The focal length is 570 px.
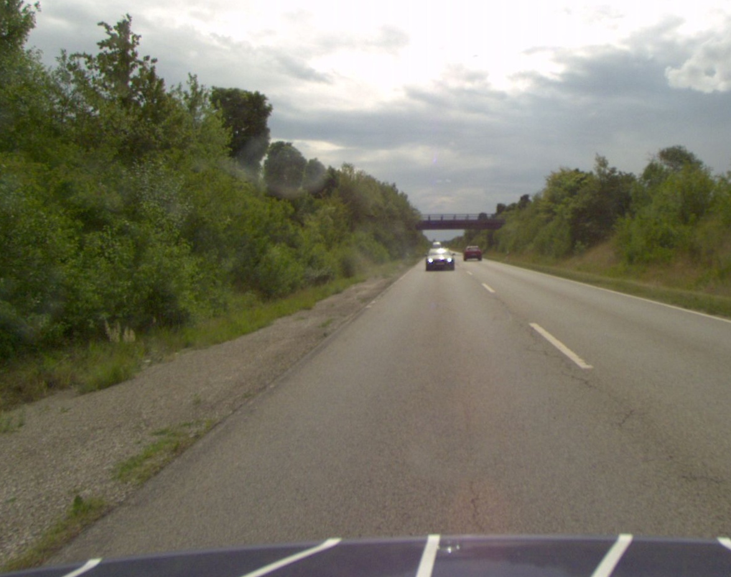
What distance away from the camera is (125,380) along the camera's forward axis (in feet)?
28.1

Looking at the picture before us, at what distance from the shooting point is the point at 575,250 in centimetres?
4094

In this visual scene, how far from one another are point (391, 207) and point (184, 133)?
159 ft

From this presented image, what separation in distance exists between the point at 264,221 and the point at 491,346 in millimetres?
11914

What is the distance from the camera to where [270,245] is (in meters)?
20.4

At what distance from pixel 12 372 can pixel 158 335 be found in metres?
3.33

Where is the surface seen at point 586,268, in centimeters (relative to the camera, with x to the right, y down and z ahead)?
(1308, -115, 3178)

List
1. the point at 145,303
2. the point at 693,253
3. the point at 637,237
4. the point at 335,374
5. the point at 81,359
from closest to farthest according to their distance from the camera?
the point at 335,374
the point at 81,359
the point at 145,303
the point at 693,253
the point at 637,237

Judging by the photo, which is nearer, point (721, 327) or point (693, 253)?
point (721, 327)

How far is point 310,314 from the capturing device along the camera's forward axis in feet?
54.6

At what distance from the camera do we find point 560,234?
148ft

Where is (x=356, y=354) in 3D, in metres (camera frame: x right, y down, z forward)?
(-0.07, 1.03, 9.19)

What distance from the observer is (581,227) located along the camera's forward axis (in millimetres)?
40948

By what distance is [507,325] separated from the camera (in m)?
11.4

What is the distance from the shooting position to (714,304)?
44.1ft

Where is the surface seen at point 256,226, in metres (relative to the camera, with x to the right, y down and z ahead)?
(-3.44, -2.07, 19.20)

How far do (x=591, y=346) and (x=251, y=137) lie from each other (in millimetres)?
25288

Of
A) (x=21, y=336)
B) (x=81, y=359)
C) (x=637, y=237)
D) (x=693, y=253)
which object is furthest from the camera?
(x=637, y=237)

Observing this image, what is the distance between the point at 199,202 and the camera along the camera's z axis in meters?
15.0

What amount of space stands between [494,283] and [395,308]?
9.18m

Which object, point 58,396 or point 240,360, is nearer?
point 58,396

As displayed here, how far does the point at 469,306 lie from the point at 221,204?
25.2 ft

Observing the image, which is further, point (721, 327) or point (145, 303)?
point (145, 303)
